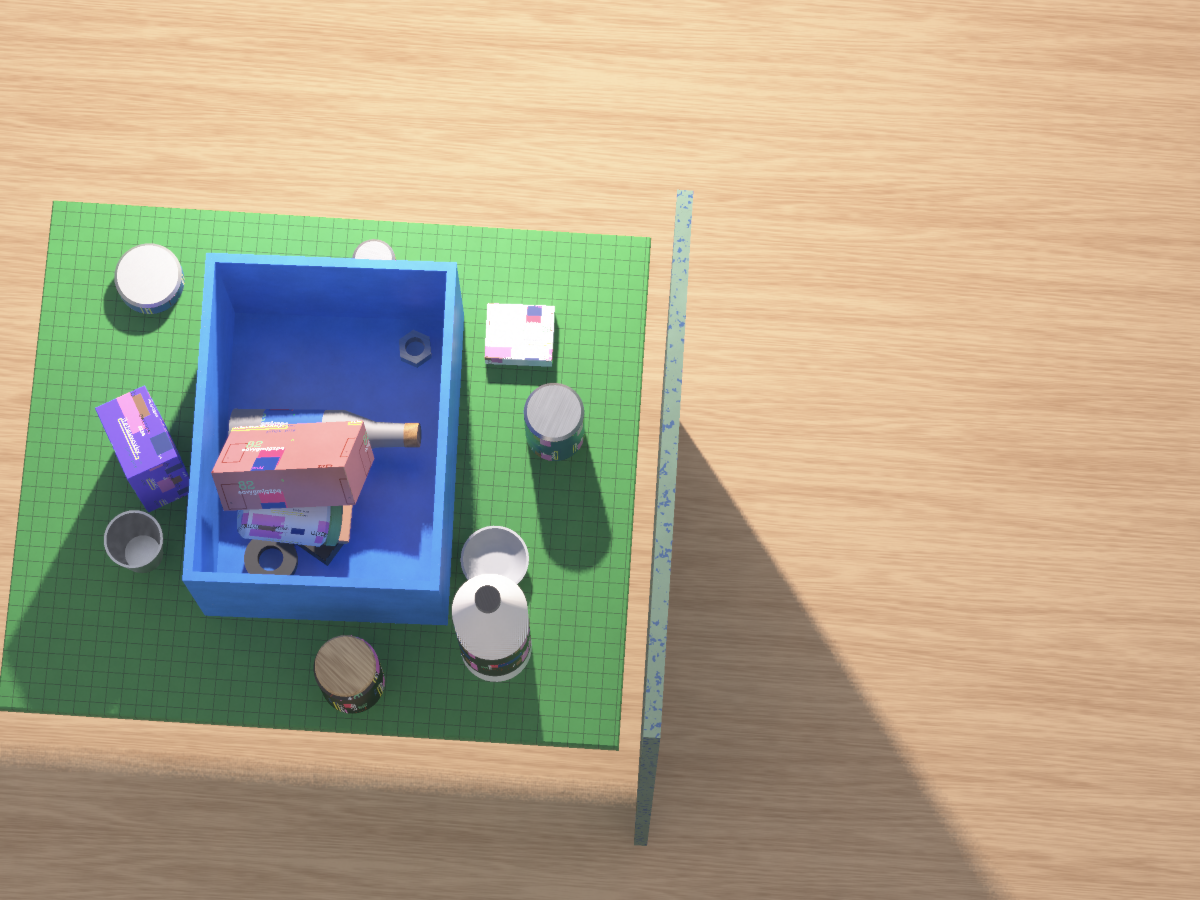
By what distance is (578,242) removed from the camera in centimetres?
404.3

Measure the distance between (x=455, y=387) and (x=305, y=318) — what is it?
0.816 ft

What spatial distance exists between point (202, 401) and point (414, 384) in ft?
1.09

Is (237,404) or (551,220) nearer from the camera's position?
(237,404)

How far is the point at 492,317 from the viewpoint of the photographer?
3.99 meters

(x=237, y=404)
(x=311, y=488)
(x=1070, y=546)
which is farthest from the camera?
(x=1070, y=546)

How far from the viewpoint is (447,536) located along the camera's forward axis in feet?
12.61

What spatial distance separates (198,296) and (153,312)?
0.06 m

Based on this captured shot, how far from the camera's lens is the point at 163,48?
5081mm

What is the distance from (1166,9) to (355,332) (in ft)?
5.65

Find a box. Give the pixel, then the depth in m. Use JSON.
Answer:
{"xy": [519, 334], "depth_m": 3.986}

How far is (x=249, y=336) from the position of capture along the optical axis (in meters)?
4.01

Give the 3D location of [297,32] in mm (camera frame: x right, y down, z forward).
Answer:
(-484, -668, 5088)

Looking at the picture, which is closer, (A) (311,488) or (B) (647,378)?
(A) (311,488)

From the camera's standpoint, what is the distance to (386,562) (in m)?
3.94

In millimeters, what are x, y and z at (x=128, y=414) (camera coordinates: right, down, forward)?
(-563, -42, 3802)

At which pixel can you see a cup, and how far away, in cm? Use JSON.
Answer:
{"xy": [134, 541], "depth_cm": 394.7}

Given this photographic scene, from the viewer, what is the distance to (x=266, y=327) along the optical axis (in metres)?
4.01

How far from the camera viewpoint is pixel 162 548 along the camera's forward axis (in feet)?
12.77
